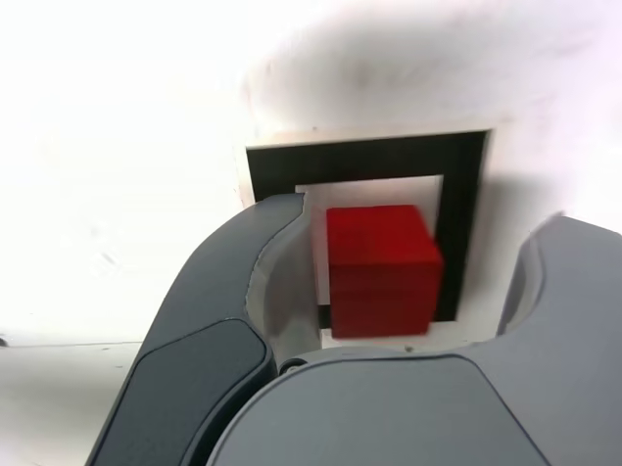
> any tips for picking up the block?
Center it between the jaws and close gently on two opposite flat sides before lifting.
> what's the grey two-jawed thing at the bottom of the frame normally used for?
gripping and picking up objects
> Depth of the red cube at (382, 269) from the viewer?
13.7 centimetres
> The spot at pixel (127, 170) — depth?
15.8 centimetres
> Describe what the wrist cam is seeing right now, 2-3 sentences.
A red block sits between the open grey jaws of a gripper, on a bright white surface. Behind and partly under it is a black square outline with a white middle. The lighting is strong, so parts of the surface look washed out.
